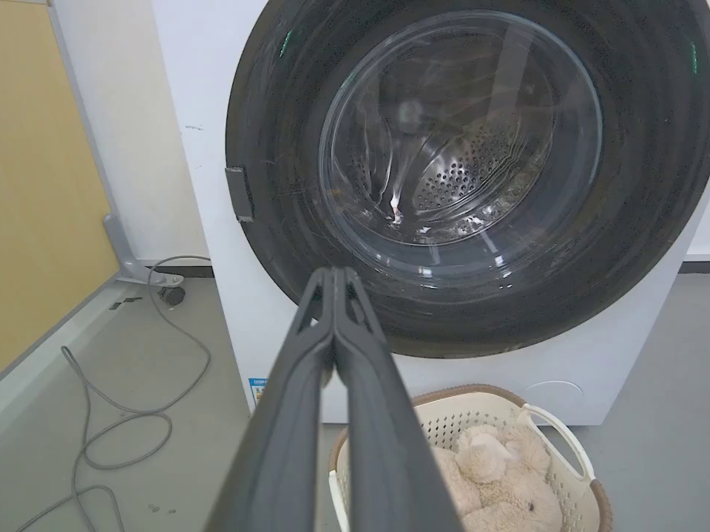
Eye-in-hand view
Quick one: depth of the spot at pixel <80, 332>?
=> Around 926 mm.
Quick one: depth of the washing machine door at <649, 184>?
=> Around 369 mm.
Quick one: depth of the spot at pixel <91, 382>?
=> Around 777 mm.
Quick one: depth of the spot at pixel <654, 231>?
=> Around 388 mm.
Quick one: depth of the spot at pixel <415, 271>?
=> Around 496 mm.
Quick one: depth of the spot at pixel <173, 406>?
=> Around 718 mm.
